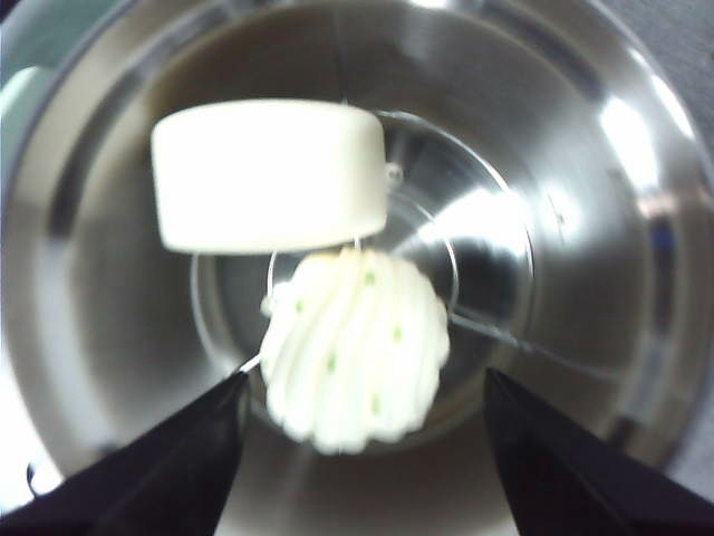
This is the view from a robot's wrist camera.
fingertip distance (the pleated bun seen at (355,348)):
0.4 inches.
